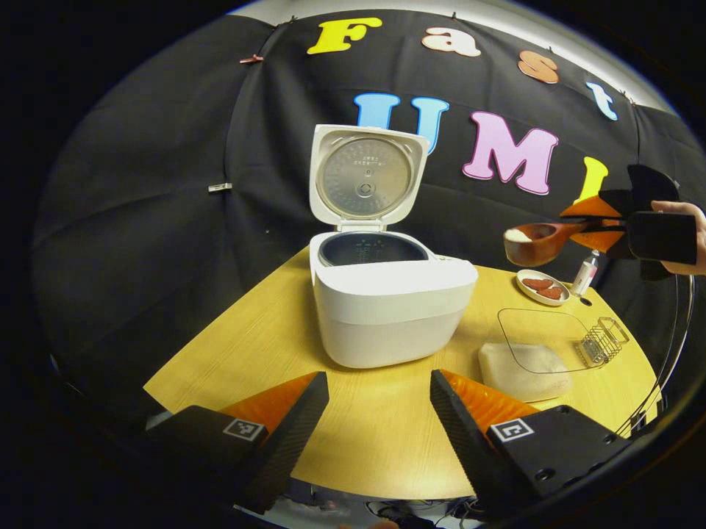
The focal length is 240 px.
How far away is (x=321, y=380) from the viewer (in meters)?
0.130

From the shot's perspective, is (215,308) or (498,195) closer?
(498,195)

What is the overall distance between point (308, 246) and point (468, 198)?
1.939 ft

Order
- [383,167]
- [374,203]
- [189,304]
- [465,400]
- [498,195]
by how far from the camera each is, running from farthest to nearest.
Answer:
[189,304] > [498,195] > [374,203] > [383,167] > [465,400]

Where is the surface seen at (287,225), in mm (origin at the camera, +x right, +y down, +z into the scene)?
(-263, -174, 900)

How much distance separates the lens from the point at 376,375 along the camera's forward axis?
1.079 feet

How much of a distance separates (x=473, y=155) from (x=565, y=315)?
652mm

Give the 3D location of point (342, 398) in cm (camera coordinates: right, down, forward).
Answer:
(-2.0, 21.5, 28.4)

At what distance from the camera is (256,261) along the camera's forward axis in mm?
954

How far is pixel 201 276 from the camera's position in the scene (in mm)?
790

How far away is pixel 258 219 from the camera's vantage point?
2.931 ft

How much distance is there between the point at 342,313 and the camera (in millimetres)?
271

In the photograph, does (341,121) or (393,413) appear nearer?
(393,413)

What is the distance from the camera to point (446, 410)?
0.095 metres

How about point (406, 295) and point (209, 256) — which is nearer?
point (406, 295)

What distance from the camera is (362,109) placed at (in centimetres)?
66.6

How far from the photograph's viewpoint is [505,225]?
0.707 metres

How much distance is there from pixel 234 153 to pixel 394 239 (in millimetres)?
749

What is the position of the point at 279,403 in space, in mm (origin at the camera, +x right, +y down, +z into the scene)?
(-40, 81, 97)

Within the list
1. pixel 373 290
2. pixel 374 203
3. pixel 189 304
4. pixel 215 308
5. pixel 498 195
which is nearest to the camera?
pixel 373 290

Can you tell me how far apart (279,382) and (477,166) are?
0.865 m

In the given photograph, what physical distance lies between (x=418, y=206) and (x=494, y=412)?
0.776 meters
